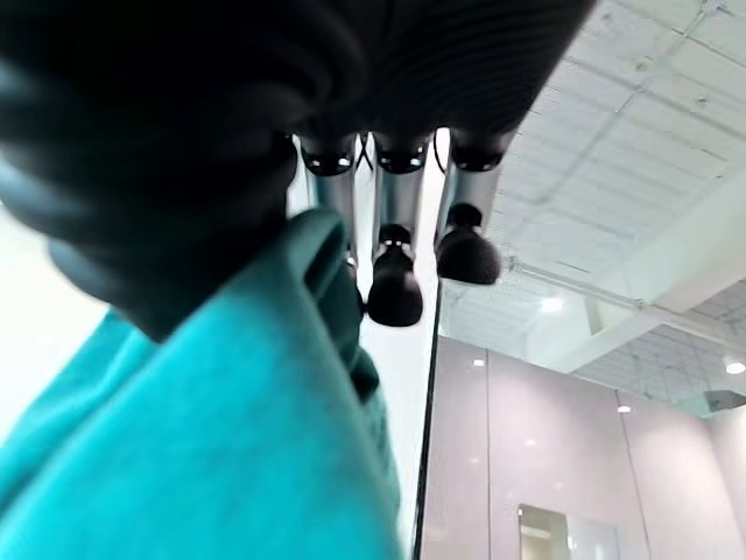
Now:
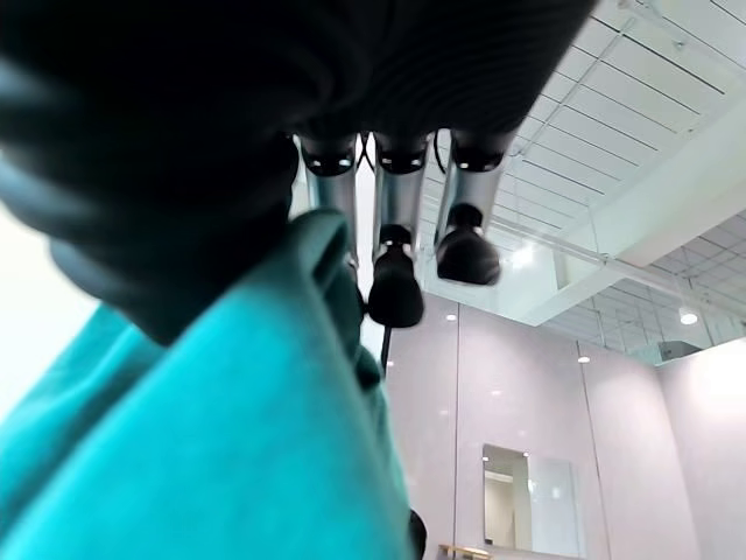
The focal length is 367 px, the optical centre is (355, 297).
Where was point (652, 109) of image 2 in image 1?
[677, 157]
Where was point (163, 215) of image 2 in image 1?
on the gripper
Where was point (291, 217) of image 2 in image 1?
on the gripper
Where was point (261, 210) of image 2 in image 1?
on the gripper
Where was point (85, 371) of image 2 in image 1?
on the gripper
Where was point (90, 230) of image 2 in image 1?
on the gripper
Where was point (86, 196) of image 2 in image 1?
on the gripper
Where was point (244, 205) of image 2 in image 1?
on the gripper
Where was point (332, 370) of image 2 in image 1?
on the gripper
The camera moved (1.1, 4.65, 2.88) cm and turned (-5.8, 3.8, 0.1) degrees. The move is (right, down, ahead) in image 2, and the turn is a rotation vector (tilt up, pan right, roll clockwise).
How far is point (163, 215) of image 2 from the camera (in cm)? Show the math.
Match in image 1: it moves with the camera, so can't triangulate
Depth ≈ 5.7 cm
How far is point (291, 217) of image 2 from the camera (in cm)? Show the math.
Match in image 1: it moves with the camera, so can't triangulate
Depth ≈ 7.8 cm
